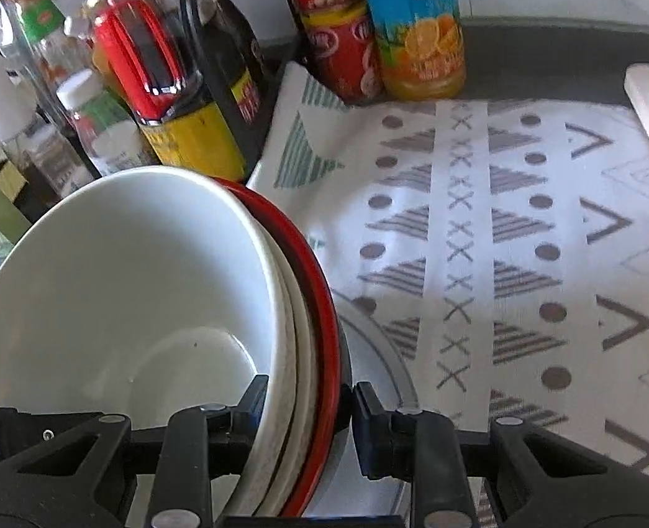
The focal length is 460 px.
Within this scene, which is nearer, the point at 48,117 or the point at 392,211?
the point at 392,211

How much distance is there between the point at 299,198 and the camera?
0.38 m

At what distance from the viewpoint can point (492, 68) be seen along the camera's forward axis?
16.58 inches

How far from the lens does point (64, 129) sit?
0.41m

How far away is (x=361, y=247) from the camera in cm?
33.8

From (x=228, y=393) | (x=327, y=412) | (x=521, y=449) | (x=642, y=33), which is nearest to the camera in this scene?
(x=521, y=449)

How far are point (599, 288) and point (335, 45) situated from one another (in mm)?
312

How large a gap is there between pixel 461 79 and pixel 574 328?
0.27 meters

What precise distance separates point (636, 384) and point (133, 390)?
277 mm

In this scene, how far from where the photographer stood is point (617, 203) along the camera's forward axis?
11.89 inches

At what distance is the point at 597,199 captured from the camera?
1.015 ft

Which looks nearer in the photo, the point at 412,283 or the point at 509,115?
the point at 412,283

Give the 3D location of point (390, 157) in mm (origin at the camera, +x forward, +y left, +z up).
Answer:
(388, -57, 91)

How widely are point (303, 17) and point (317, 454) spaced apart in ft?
1.34

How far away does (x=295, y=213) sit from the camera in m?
0.37

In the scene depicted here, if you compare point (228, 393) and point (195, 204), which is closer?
point (195, 204)

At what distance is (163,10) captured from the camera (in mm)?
285

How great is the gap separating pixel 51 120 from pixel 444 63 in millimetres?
399

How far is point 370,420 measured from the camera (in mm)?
100

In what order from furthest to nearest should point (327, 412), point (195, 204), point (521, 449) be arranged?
point (195, 204) > point (327, 412) > point (521, 449)

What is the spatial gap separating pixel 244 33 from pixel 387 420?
39.4cm

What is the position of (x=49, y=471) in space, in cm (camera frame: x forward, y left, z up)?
(6.8, 5.0, -3.8)

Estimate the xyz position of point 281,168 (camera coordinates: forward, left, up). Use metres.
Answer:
(0.367, 0.035, 0.077)
